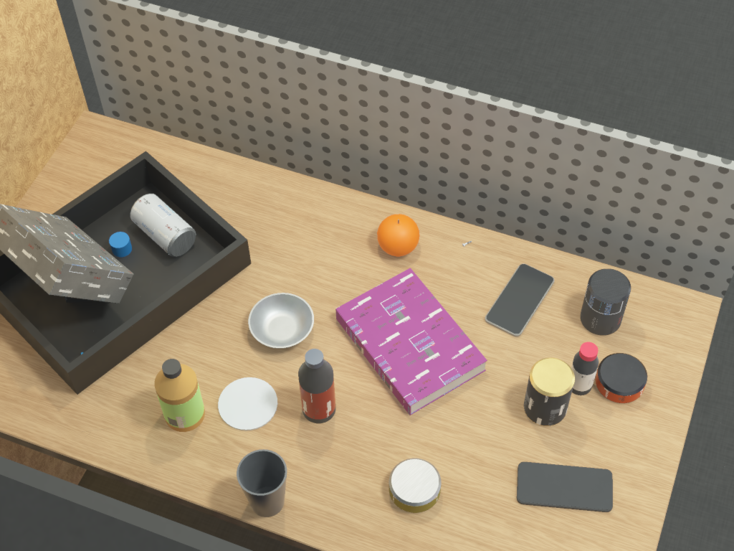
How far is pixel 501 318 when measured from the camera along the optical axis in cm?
213.4

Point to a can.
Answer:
[163, 224]

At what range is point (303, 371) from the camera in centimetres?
192.4

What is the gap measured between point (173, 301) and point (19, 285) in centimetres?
31.4

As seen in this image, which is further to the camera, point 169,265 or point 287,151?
point 287,151

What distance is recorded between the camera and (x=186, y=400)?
1940 mm

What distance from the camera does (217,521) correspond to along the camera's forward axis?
292.6 cm

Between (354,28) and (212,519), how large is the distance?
69.44 inches

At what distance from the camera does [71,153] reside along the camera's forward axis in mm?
2384

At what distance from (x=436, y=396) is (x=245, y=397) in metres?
0.330

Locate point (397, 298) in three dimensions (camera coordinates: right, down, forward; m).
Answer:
(0.055, 0.042, 2.130)

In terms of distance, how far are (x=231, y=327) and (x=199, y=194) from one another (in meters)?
0.321

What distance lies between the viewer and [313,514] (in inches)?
75.96

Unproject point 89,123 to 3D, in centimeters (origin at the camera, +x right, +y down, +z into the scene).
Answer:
(-56.7, -31.0, 242.9)

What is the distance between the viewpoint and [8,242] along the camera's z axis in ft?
6.657

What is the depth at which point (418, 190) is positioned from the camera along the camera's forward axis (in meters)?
2.382

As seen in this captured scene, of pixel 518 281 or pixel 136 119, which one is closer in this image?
pixel 518 281

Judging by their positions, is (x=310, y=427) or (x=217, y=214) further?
(x=217, y=214)
